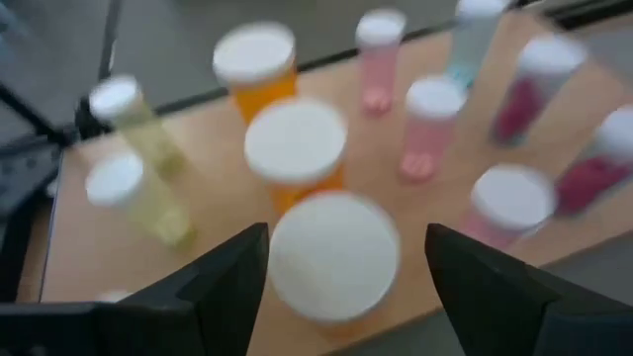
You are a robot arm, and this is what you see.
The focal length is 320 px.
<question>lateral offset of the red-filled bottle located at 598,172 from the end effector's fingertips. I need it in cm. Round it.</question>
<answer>That's 12 cm right.</answer>
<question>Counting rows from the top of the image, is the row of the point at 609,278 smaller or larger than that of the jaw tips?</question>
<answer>The row number is larger for the point at 609,278.</answer>
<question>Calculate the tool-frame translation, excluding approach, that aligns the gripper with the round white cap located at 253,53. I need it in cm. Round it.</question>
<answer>Move 5 cm left and 6 cm up.</answer>
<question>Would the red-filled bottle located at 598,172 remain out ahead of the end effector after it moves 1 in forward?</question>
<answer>Yes.</answer>
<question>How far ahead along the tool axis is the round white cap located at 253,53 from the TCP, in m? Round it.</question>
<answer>0.09 m more.</answer>
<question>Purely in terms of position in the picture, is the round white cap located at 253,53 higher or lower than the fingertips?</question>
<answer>The round white cap located at 253,53 is higher in the picture.</answer>
